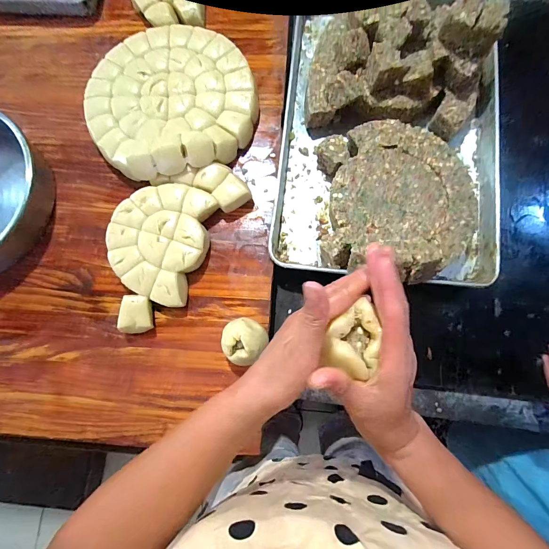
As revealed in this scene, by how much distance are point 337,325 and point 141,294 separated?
1.268 feet

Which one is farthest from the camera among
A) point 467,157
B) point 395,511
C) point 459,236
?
point 467,157

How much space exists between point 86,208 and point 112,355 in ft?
0.94

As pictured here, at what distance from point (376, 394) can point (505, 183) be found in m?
0.60

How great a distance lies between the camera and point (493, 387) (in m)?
0.57

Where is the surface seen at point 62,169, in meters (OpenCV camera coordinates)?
(-0.416, -0.206, 0.629)

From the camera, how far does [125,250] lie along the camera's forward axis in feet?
1.81

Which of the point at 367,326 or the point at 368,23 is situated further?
the point at 368,23

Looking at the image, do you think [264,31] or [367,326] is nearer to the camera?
[367,326]

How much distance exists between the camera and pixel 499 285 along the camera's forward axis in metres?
0.59

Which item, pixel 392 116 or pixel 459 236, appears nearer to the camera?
pixel 459 236

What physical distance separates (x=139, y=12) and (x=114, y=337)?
67.1 cm

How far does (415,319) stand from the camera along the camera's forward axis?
595 millimetres

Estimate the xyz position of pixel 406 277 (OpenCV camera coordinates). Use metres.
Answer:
(0.216, 0.005, 0.525)

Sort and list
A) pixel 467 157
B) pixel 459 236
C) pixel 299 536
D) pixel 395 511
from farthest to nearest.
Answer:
1. pixel 467 157
2. pixel 459 236
3. pixel 395 511
4. pixel 299 536

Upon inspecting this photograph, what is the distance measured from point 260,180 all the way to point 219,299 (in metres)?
0.24

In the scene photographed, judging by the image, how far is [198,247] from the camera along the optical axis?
21.80 inches

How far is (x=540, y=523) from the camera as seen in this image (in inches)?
23.34

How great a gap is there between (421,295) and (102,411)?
1.971 feet

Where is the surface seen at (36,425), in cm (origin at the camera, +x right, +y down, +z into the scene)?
(-39.9, 25.3, 53.8)

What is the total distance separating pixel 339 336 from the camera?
267mm

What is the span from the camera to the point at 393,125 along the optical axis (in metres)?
0.59

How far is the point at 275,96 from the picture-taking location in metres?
0.64
